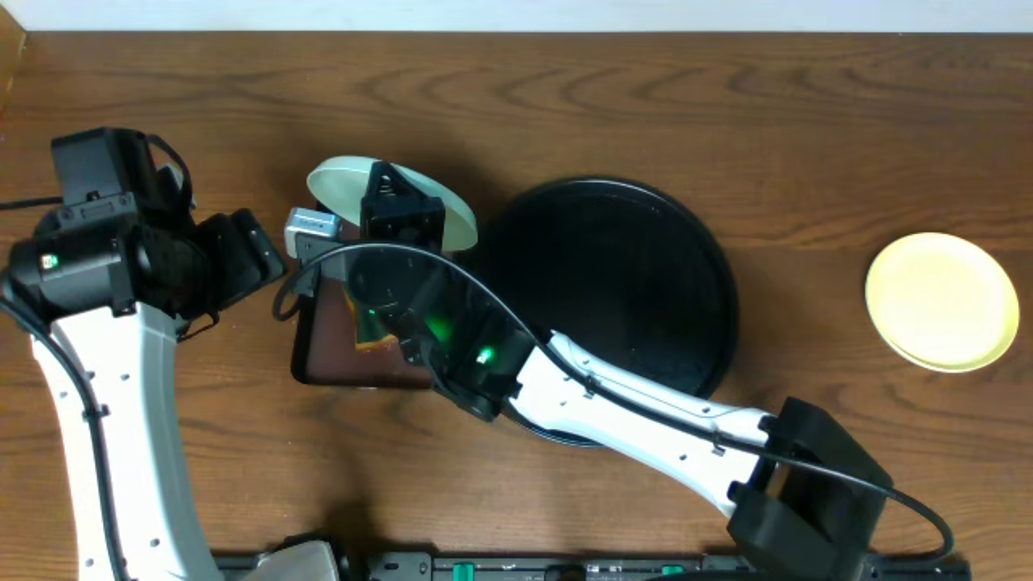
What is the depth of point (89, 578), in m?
0.383
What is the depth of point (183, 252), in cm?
54.1
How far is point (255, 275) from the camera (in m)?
0.609
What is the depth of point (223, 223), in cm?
60.8
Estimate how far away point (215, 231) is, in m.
0.608
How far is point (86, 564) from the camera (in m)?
0.386
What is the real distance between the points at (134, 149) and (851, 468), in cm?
52.2
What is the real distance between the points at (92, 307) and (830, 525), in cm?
46.2
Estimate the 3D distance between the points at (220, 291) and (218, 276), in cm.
1.6
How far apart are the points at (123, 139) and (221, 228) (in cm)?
11.6
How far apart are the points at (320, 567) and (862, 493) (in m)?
0.453
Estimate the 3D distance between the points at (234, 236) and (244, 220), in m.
0.031
